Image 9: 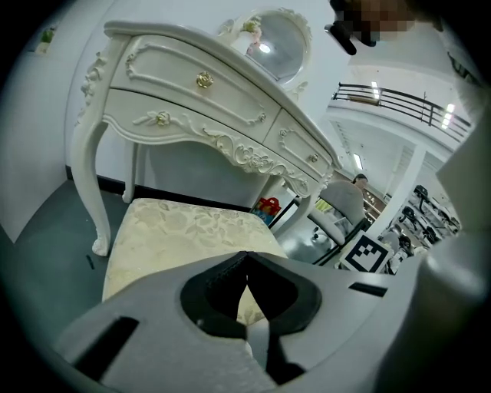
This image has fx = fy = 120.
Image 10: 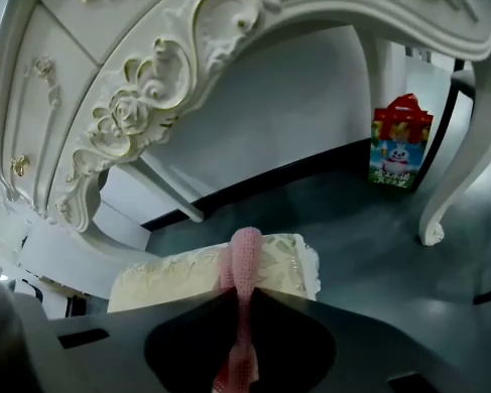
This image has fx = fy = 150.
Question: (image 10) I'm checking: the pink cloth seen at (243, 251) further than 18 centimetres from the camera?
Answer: No

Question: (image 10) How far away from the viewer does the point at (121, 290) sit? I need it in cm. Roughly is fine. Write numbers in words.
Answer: Eighteen centimetres

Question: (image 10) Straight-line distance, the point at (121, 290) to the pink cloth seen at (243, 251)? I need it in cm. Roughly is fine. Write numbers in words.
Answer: Twenty-four centimetres

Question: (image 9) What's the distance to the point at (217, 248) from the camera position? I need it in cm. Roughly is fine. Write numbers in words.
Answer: Eighteen centimetres

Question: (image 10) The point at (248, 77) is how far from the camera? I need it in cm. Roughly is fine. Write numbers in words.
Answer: Forty-two centimetres

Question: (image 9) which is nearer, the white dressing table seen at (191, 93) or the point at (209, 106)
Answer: The white dressing table seen at (191, 93)

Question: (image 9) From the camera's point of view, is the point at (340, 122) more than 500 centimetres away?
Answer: No

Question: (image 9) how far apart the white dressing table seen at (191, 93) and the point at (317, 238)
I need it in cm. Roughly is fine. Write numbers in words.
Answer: One hundred ninety-seven centimetres

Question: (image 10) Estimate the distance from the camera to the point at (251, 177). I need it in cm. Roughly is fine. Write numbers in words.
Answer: Seventy-two centimetres

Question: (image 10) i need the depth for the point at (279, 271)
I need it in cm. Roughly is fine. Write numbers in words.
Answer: Eleven centimetres

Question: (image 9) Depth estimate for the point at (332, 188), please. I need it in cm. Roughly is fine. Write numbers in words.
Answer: Ninety centimetres

